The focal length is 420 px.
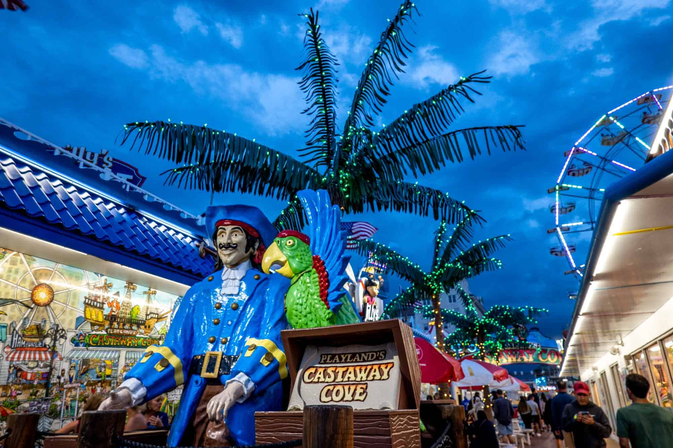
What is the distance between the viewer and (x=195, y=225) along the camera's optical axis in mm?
8109

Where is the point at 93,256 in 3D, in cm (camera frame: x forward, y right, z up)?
(536, -309, -41)

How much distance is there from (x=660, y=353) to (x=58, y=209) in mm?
9884

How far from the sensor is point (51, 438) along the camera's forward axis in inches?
86.7

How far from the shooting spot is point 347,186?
18.2ft

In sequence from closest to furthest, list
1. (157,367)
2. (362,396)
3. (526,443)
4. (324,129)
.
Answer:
(362,396) < (157,367) < (324,129) < (526,443)

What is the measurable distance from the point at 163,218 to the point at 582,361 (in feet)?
63.8

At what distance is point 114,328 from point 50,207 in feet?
7.56

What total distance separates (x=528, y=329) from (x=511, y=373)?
3224 cm

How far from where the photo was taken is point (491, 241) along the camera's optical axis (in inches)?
486

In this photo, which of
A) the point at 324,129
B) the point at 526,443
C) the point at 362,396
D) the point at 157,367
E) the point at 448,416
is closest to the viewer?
the point at 362,396

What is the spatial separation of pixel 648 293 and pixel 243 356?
6.30 m

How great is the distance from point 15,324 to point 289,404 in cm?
431

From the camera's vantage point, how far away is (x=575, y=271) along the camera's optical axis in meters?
17.4

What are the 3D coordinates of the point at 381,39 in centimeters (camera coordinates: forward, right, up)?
(588, 62, 257)

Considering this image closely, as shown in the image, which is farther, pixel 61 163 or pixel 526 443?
pixel 526 443

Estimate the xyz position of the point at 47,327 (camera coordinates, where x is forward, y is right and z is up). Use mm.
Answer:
(5289, -3609, -1296)

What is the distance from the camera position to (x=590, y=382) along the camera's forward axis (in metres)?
24.0

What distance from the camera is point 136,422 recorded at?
149 inches

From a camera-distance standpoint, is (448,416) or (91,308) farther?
(91,308)

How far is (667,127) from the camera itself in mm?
3152

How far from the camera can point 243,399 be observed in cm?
242

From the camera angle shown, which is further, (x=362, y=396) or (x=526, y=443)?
(x=526, y=443)
